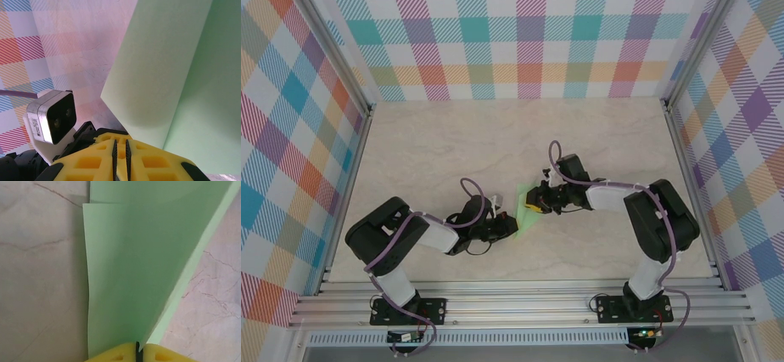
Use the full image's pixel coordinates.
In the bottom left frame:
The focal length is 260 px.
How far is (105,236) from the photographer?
85mm

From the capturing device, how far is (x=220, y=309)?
17.5 cm

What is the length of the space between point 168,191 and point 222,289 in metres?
0.11

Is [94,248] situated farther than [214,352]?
No

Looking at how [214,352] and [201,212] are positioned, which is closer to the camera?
[201,212]

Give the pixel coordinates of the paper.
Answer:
(154,198)

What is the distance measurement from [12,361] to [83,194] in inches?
1.97

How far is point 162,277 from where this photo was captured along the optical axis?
0.09 metres

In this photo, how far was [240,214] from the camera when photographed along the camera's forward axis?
190 mm

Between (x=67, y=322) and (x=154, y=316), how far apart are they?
0.03m

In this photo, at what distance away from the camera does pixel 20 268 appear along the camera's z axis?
0.221 ft

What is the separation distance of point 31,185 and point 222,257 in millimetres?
137

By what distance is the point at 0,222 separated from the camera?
0.205 feet

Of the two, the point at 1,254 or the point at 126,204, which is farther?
the point at 126,204

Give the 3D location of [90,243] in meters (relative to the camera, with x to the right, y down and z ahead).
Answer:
(-0.009, -0.009, 0.083)

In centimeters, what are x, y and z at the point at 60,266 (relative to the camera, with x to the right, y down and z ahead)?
(-1.7, -0.2, 7.6)

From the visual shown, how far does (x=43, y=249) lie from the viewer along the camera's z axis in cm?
7.2

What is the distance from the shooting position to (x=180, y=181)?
82 millimetres
